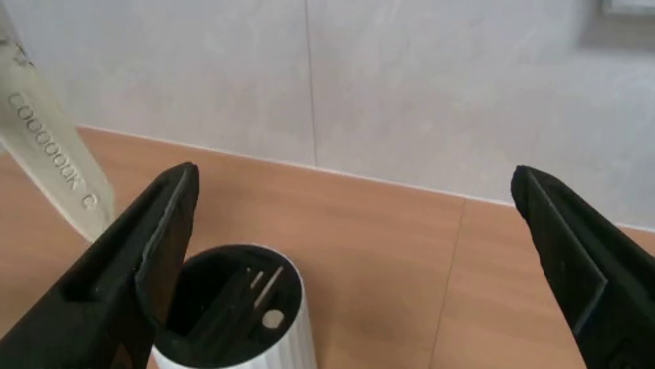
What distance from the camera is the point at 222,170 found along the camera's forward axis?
3.123 ft

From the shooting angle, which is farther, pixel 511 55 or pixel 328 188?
pixel 328 188

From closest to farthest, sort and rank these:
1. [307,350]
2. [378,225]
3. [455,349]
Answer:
[307,350] → [455,349] → [378,225]

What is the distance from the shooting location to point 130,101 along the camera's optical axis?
3.335 feet

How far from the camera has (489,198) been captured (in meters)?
0.798

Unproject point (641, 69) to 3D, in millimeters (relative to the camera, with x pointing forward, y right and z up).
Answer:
(595, 452, 166)

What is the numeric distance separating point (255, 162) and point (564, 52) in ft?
2.107

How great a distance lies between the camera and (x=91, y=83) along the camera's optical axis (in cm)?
103.3

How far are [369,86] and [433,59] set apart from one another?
0.407 ft

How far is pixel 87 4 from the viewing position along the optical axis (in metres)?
0.901

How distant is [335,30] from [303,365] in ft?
1.801

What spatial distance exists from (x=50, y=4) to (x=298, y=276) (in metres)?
0.946

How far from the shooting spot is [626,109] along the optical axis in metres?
0.629

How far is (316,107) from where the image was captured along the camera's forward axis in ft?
2.716

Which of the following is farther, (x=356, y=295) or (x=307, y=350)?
(x=356, y=295)

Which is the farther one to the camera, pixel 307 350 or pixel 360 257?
pixel 360 257

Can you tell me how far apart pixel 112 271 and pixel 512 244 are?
72.6 cm

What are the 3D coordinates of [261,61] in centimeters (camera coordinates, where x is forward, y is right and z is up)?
(81.6, -12.9, 24.0)

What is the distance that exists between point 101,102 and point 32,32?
225 mm

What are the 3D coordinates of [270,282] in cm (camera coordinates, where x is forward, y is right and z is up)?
(41.4, -5.7, -9.8)

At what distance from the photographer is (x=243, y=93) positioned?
87.5 centimetres

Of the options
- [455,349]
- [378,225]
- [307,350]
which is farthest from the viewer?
[378,225]

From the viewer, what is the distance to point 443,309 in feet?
1.984
